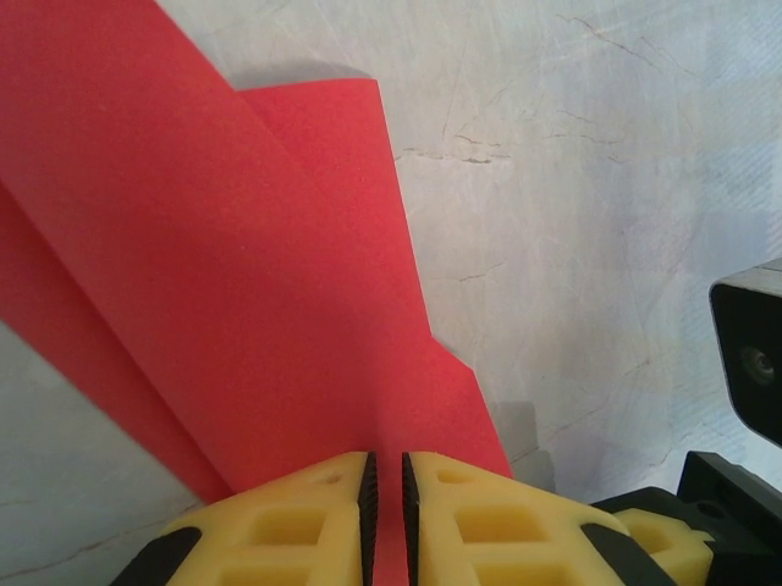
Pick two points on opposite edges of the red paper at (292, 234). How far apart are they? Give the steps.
Physical size ≈ 5.6 cm
Edges: (121, 346), (392, 170)
Apparent size = √((392 - 121)² + (346 - 170)²) = 323 px
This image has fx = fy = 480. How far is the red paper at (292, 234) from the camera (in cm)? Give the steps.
Depth = focal length × physical size / apparent size = 480 × 5.6 / 323 = 8.3 cm
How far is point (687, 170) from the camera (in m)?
0.200
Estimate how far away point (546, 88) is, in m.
0.127
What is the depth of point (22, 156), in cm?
5.6
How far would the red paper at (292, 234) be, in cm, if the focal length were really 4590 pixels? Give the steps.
Depth = focal length × physical size / apparent size = 4590 × 5.6 / 323 = 79.6 cm
